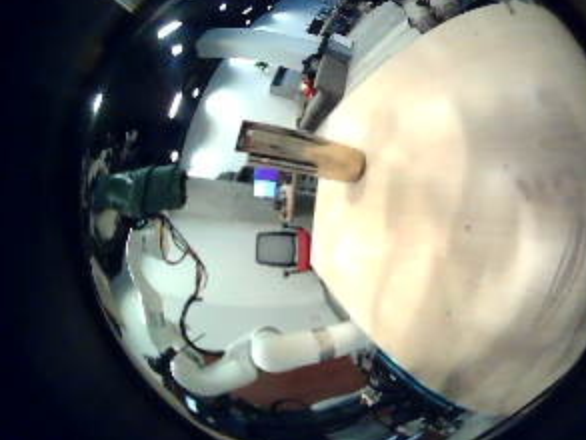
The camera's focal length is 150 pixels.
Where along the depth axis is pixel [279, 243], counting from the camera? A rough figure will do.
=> Around 2.06 metres
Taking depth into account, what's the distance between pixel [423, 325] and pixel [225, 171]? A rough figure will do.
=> Around 4.37 metres
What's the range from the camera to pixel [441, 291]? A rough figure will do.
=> Around 0.13 metres
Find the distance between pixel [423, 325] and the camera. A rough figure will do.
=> Around 0.16 metres
